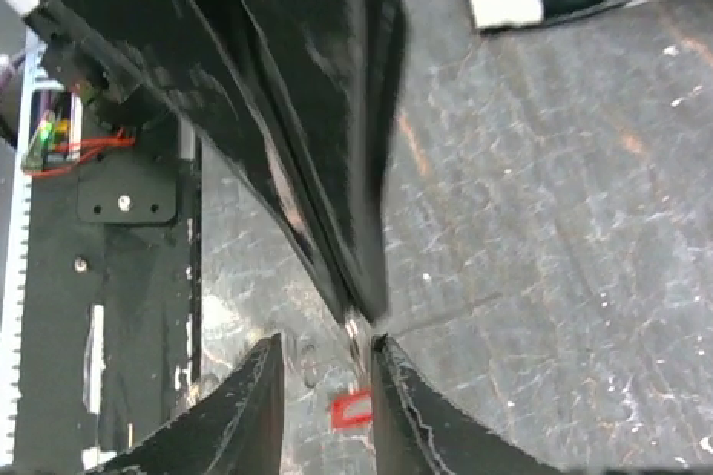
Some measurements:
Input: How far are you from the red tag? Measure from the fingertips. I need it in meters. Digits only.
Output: 0.307
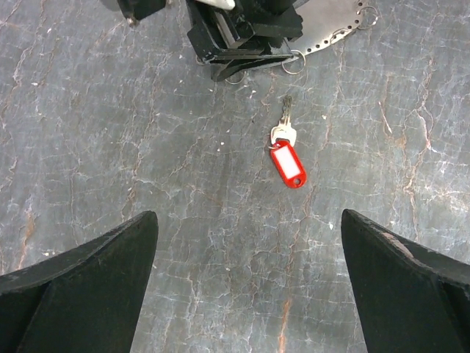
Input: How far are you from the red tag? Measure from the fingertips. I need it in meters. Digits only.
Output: 0.164
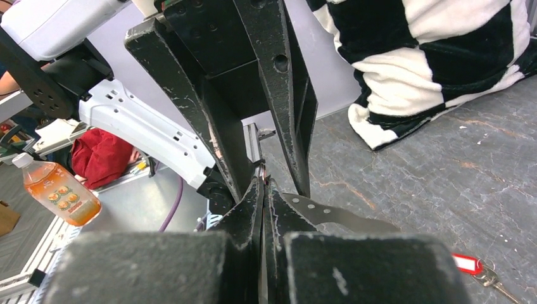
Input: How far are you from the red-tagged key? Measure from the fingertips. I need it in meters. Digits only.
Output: 0.331
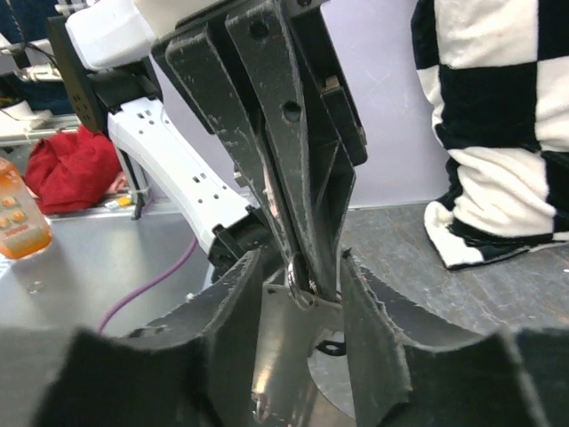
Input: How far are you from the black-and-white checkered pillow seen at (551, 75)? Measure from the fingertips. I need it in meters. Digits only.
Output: 0.440
